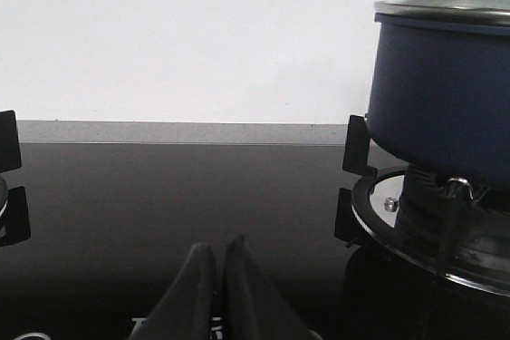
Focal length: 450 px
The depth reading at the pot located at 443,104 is 9.9 inches.
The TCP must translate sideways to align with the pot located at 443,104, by 5.0 inches to the right.
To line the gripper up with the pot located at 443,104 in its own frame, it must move 0.3 inches up.
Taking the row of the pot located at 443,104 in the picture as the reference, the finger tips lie below it.
